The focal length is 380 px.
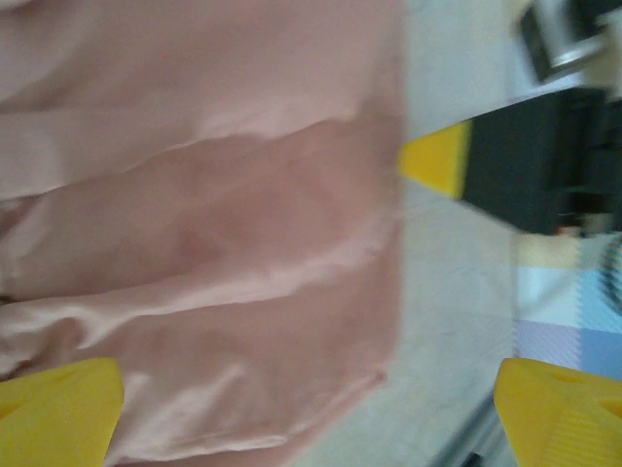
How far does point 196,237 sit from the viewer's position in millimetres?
179

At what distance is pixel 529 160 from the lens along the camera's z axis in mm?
158

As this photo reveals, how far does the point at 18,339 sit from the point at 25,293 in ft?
0.052

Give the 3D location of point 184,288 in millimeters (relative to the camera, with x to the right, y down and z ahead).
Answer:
(-53, 23, 166)

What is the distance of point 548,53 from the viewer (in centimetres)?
20.6

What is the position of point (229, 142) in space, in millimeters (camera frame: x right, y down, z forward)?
(-39, -47, 195)

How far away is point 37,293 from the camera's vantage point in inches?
5.39

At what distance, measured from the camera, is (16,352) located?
13.1 cm

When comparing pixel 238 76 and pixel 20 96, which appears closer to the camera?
pixel 20 96

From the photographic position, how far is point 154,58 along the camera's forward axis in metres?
0.164

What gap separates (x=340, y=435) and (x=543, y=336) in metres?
0.472

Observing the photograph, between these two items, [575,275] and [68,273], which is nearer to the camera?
[68,273]

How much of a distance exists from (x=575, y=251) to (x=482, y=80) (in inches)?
11.46

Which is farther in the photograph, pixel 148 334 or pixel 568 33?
pixel 568 33

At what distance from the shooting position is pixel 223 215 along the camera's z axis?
18.9 centimetres

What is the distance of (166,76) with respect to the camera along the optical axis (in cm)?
16.8

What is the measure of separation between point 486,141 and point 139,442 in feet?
0.619

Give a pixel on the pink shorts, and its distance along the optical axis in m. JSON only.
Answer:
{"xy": [215, 223], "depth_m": 0.186}
